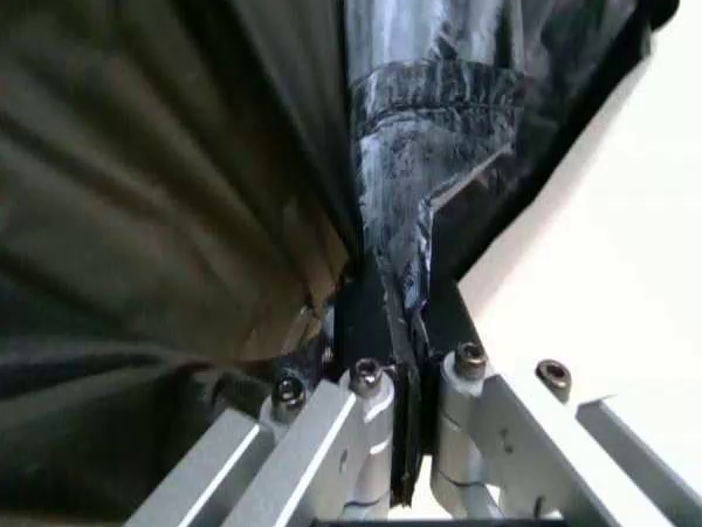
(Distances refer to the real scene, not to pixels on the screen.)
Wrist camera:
How far is the spot at pixel (654, 322) located from the spot at pixel (640, 107)?
=> Roughly 12.9 cm.
How far is the spot at pixel (649, 323) located from the spot at pixel (553, 312)?
=> Roughly 6.6 cm.
How far is the spot at pixel (549, 211) located from the spot at pixel (692, 212)?
=> Roughly 9.6 cm.
